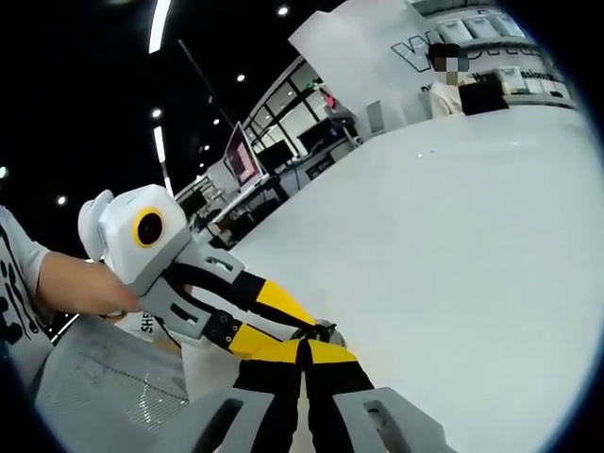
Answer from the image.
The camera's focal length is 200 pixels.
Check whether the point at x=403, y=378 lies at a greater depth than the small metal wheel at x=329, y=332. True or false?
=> False
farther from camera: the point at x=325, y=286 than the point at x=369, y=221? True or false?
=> False
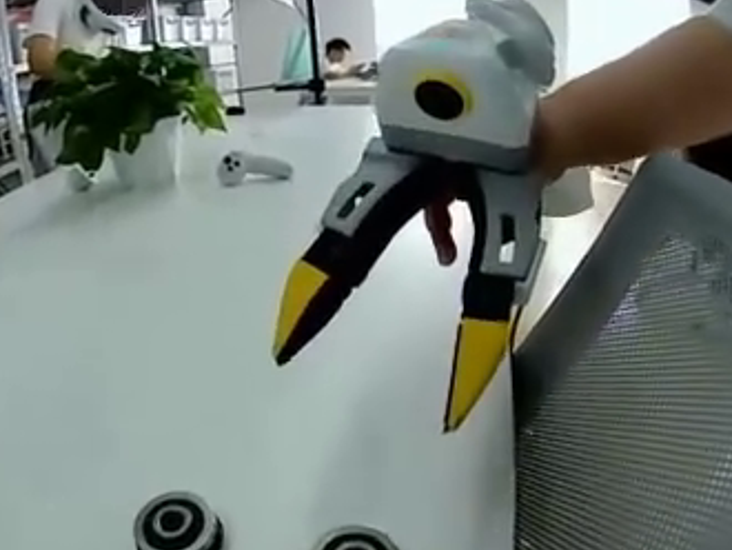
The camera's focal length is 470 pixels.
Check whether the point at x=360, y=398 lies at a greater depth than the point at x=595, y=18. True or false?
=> False
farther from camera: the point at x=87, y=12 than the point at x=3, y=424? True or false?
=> True
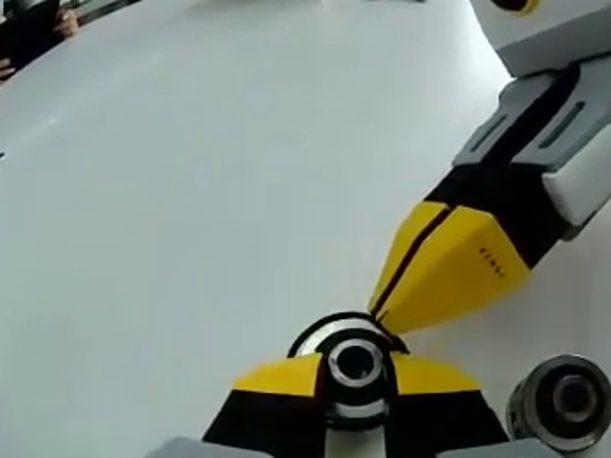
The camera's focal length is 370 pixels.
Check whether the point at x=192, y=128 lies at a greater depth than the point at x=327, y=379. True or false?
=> True
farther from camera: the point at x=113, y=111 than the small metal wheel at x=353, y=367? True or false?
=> True
